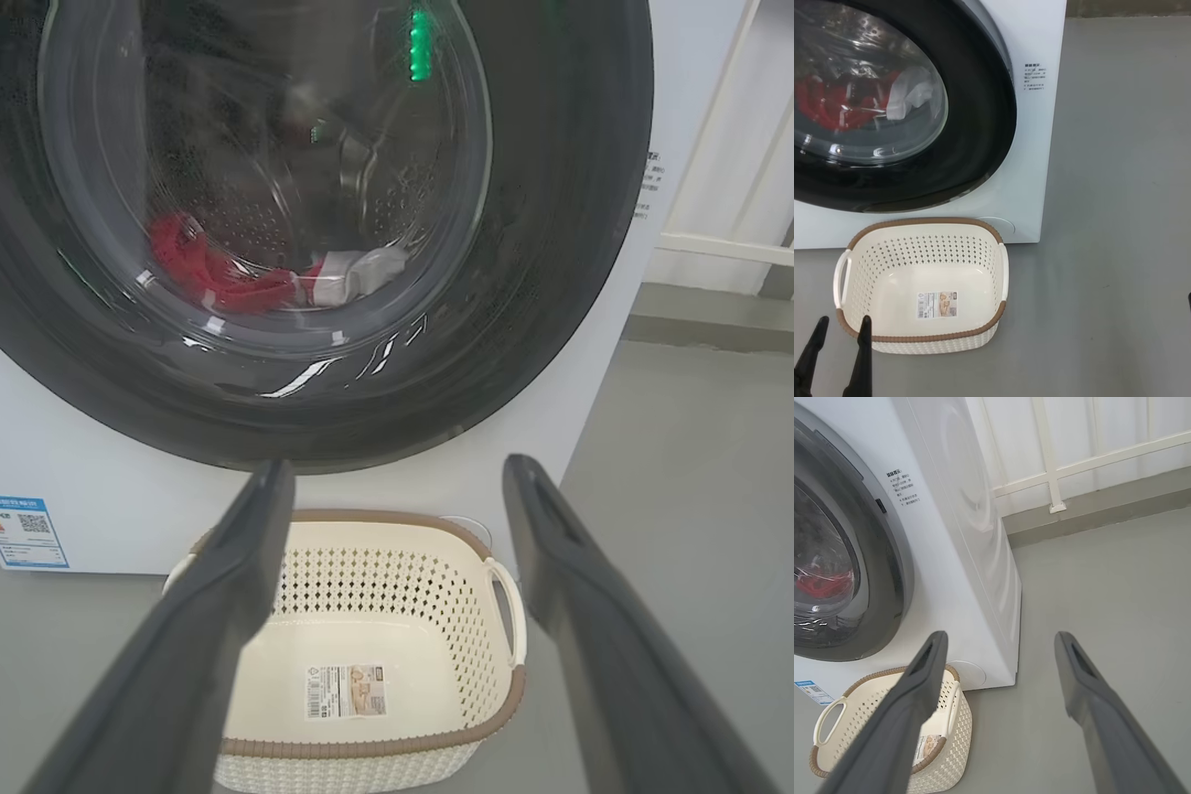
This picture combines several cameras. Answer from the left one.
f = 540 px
Straight-line distance, point (493, 569) to the red clothes located at (211, 269): 0.385 meters.
The depth of the red clothes located at (211, 269) is 0.487 meters.
By my estimate, point (92, 658) is 0.539 meters from the camera.
Along the camera's viewing axis, point (772, 371) is 1.353 meters out.
